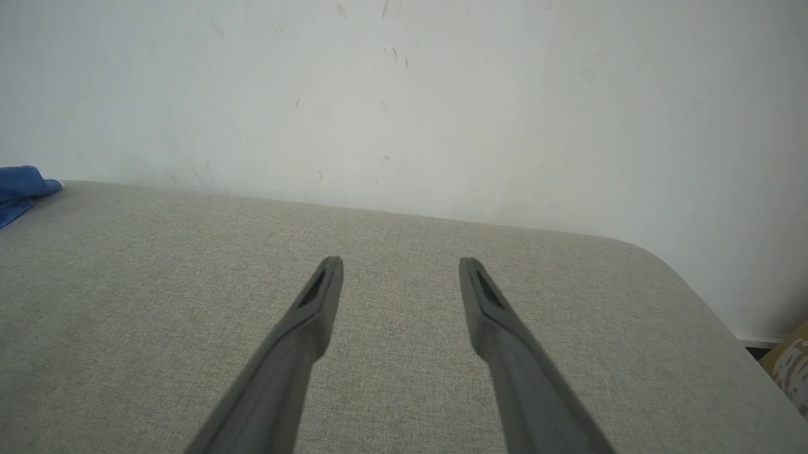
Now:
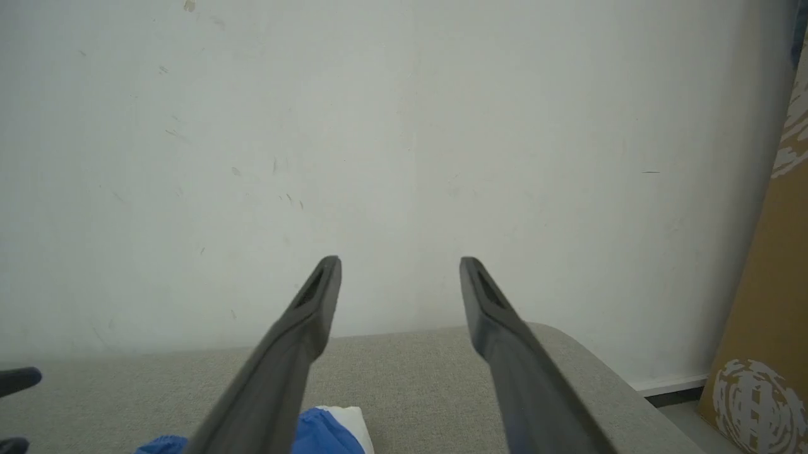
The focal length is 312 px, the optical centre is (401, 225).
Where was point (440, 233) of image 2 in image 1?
[554, 127]
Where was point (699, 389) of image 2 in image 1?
[764, 351]
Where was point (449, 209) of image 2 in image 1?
[574, 98]
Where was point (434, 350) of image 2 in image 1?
[525, 246]
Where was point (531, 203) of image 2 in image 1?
[677, 110]
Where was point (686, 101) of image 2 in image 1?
out of view
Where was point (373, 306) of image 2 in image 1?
[457, 193]
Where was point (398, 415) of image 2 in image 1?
hidden
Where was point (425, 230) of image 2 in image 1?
[537, 119]
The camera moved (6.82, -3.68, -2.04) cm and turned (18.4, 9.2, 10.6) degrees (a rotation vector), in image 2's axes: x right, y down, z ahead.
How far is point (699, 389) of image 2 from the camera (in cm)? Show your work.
Same point in image 1: (764, 351)
Lens distortion: too large to triangulate
Depth ≈ 70.3 cm
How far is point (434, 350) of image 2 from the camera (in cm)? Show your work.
Same point in image 1: (525, 246)
Lens distortion: small
Corrected for the turn = (525, 246) rotated by (-18.4, -9.2, -10.6) degrees = (487, 328)
Shift in x = 487 - 434 = 53 px
Pixels from centre = 487 - 401 = 86 px
Depth = (focal length × move right - pixels from centre × move ahead) / shift = (312 × 6.82 - 86 × (-2.04)) / 53 = (2127.84 - (-175.44)) / 53 = 2303.28 / 53 = 43.5 cm
